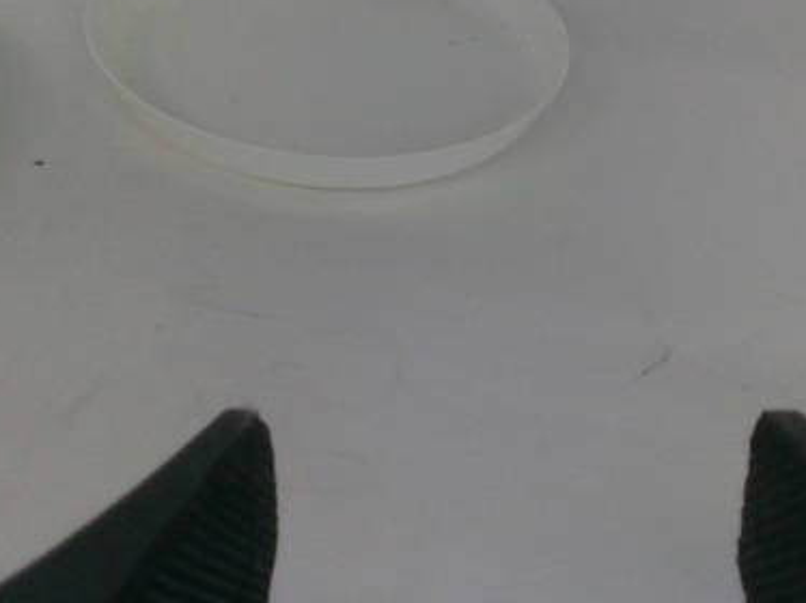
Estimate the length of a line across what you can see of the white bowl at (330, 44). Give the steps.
Real size ~ 18.5 cm
Opposite edges: (91, 51), (570, 51)
Size in pixels = 570 - 91 = 479 px
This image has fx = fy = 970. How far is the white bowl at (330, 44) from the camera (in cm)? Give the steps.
Depth = focal length * real size / size in pixels = 970 * 18.5 / 479 = 37.5 cm
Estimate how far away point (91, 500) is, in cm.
24.5
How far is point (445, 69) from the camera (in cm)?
40.5
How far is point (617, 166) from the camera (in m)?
0.38
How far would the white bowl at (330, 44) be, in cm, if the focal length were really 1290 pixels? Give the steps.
Depth = focal length * real size / size in pixels = 1290 * 18.5 / 479 = 49.8 cm
